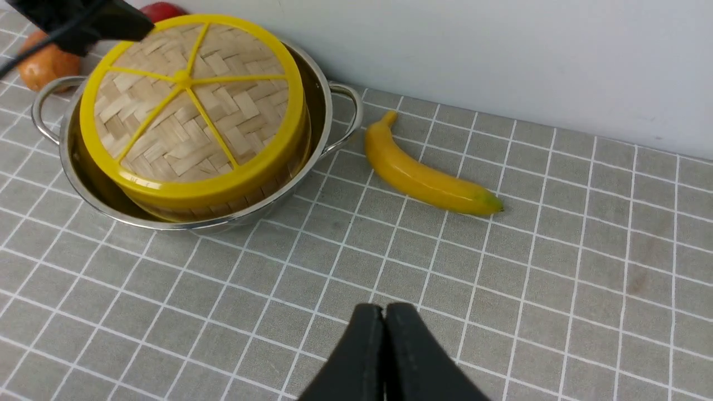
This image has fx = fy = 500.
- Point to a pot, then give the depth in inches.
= [320, 94], 22.1 inches
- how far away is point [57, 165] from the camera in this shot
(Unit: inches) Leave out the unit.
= 23.5
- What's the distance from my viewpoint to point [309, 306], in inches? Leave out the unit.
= 19.9
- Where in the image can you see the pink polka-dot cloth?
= No pink polka-dot cloth in view.
